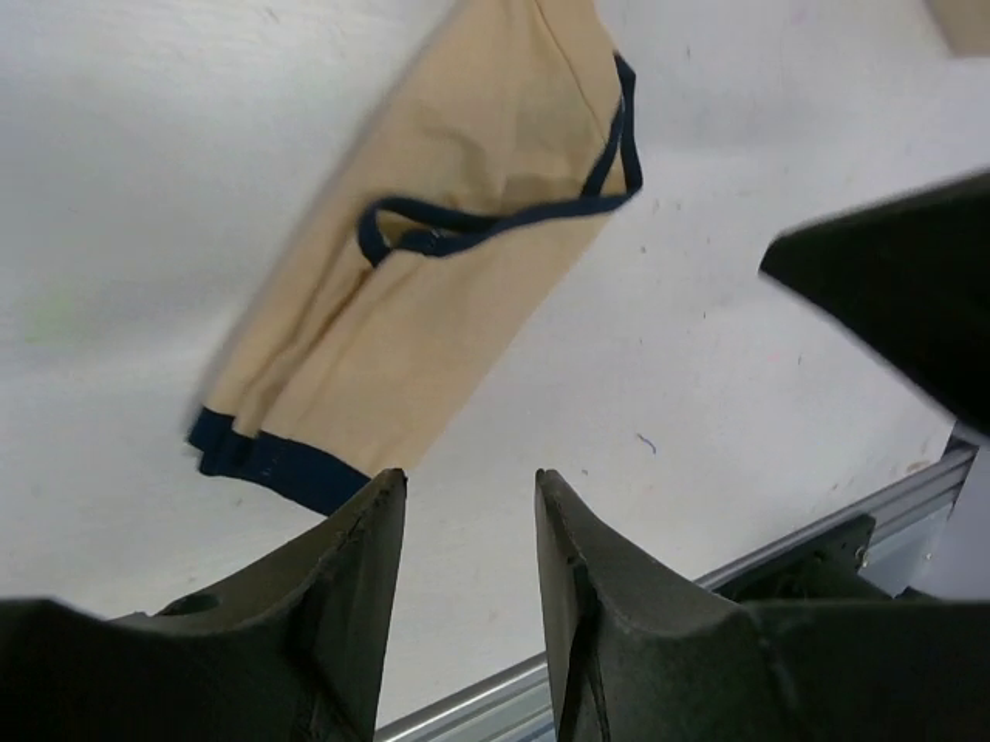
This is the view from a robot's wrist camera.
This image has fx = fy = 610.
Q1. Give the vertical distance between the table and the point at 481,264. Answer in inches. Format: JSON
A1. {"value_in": 0.8}

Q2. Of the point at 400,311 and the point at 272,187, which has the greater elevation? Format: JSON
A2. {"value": "point at 400,311"}

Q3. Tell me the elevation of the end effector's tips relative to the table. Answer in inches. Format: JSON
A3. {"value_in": 4.0}

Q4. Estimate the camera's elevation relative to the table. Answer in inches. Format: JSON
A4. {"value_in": 8.3}

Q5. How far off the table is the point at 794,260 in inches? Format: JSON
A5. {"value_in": 4.1}

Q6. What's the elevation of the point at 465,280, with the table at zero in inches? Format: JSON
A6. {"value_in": 0.8}

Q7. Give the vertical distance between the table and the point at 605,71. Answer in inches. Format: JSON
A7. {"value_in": 0.6}

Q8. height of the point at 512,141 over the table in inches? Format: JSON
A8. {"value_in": 0.6}

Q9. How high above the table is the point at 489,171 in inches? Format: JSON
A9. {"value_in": 0.6}

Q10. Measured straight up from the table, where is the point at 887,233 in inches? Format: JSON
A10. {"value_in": 5.0}

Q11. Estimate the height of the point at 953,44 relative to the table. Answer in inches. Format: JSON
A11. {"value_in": 0.0}

